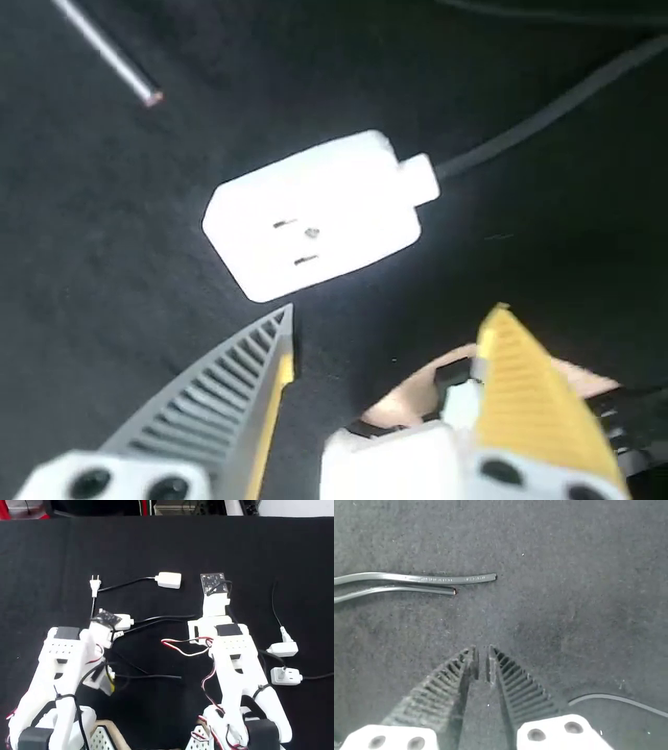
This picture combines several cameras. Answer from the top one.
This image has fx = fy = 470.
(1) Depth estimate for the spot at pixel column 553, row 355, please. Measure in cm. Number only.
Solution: 17.7
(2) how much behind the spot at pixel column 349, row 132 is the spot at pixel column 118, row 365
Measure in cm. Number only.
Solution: 4.2
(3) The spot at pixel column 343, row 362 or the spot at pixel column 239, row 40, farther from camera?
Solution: spot at pixel column 343, row 362
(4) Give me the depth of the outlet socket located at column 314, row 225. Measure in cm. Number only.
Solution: 11.5
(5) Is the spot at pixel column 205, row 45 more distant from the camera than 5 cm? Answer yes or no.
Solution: yes
